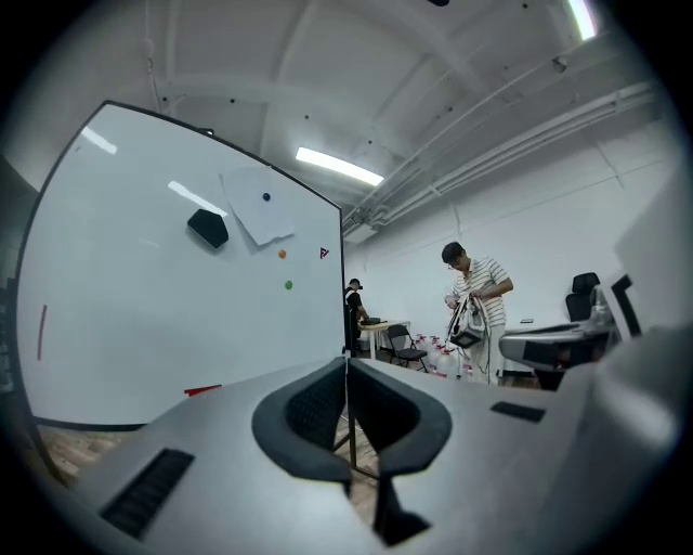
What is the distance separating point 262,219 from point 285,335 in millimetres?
435

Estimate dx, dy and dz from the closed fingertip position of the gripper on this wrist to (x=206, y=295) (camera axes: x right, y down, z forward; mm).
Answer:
(-398, -4, 262)

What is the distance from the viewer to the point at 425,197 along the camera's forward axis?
2589 millimetres

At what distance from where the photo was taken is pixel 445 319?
102.85 inches

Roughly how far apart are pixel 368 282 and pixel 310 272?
4003mm

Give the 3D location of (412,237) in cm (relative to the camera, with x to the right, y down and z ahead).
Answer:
(147.9, -89.8, 349.1)

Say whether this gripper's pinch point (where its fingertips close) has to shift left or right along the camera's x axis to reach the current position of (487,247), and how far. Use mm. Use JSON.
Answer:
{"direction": "right", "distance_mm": 2221}

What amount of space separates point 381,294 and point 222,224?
3993mm

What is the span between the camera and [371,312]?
4.373m

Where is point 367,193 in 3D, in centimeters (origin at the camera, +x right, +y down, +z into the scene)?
(48.0, -191.4, 345.8)

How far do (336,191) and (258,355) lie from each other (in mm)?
3626

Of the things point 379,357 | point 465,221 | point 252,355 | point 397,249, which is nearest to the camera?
point 252,355

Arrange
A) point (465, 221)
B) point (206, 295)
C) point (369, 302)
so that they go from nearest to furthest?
point (206, 295), point (465, 221), point (369, 302)

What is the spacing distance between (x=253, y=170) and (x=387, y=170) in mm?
3239

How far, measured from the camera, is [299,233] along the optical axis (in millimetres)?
688

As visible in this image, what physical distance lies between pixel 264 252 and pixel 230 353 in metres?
0.353

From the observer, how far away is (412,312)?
327.6 centimetres

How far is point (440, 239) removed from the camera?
287.9cm

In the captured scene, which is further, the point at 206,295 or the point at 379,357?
the point at 379,357

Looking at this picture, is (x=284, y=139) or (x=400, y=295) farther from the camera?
(x=400, y=295)

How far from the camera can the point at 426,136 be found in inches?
83.64

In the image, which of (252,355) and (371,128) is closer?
(252,355)

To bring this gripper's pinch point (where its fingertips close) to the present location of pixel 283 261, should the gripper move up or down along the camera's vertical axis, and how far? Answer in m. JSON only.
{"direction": "up", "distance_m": 0.115}

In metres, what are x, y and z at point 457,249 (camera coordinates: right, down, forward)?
(0.956, -0.240, 1.242)

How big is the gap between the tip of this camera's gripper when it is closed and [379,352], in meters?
3.956

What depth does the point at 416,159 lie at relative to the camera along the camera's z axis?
2.490 m

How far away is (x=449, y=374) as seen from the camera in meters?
1.674
